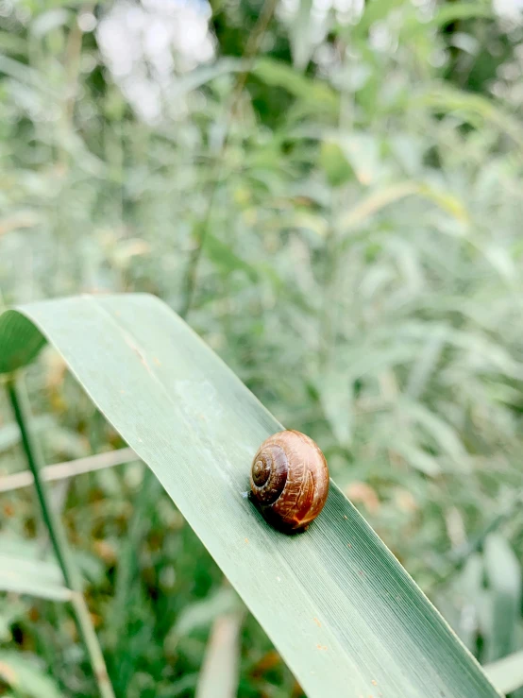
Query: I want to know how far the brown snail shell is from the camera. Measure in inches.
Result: 4.3 in
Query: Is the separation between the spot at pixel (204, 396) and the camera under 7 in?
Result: Yes
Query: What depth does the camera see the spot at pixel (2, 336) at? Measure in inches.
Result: 4.0 in
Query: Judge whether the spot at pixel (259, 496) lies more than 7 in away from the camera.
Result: No
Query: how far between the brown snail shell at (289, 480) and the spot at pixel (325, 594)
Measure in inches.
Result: 1.0 in
